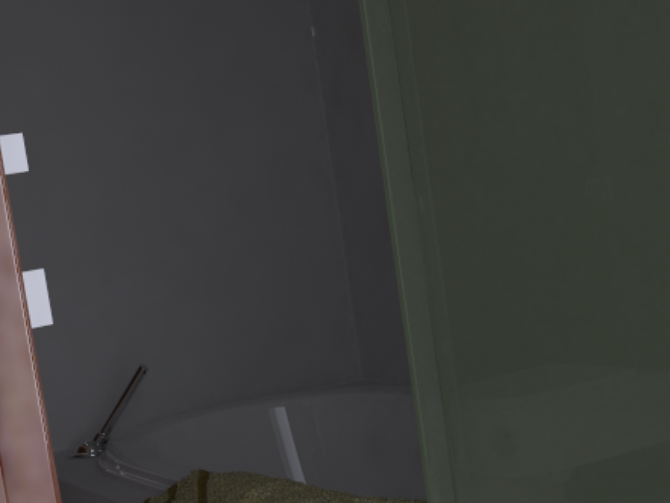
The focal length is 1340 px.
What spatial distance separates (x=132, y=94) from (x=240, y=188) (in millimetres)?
391

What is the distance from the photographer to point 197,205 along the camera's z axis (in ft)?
11.7

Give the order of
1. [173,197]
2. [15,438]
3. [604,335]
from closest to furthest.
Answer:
[15,438] < [604,335] < [173,197]

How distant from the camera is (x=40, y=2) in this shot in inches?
133

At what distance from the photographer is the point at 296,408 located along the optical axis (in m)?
3.48

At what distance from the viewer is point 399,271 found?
1753mm

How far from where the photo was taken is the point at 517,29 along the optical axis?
154 cm

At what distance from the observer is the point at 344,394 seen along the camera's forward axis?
346cm

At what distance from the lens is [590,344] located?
1.52 m

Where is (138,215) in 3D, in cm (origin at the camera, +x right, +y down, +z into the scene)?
(-51, -9, 349)

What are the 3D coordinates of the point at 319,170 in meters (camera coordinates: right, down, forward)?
(-0.05, -0.22, 3.78)

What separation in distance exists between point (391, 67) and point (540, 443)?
508mm

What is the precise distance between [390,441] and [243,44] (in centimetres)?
114

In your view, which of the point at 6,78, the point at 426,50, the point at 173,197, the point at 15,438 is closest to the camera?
the point at 15,438

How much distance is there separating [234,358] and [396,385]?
444 millimetres

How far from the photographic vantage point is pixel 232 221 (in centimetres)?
363

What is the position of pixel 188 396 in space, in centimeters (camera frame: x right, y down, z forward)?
(-39, 39, 355)

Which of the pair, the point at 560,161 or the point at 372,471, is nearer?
the point at 560,161

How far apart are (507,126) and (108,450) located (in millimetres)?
1776

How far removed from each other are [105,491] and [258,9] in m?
1.48

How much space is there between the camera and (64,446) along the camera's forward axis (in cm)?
337

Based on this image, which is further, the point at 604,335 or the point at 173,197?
the point at 173,197

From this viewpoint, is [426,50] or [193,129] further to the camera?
[193,129]
